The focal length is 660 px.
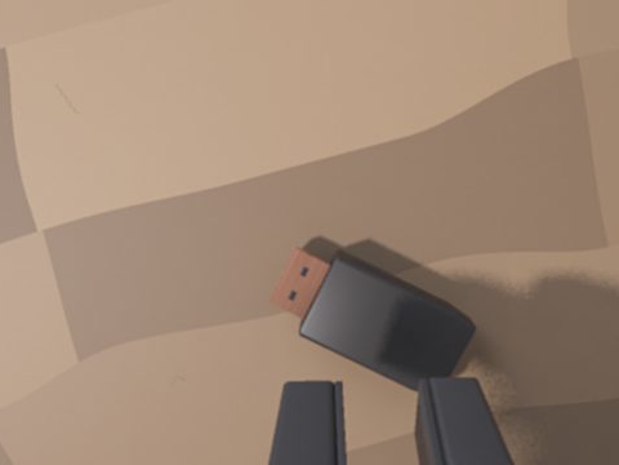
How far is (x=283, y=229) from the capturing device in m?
0.156

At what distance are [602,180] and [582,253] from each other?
17mm

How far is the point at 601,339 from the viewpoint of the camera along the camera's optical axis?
0.156 m

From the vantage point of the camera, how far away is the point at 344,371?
160 millimetres

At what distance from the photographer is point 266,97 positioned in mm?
151

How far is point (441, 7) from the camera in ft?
0.480

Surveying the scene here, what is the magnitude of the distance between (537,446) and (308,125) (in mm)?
95

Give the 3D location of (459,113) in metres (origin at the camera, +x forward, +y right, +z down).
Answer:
(0.150, 0.034, -0.027)

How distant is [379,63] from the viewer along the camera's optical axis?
149mm

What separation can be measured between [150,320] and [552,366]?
97 millimetres

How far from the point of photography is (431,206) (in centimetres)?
15.3

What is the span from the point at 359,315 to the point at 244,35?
6.8cm

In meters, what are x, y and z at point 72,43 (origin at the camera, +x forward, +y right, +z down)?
(0.151, -0.054, -0.043)

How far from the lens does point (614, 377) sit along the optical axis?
0.518 feet
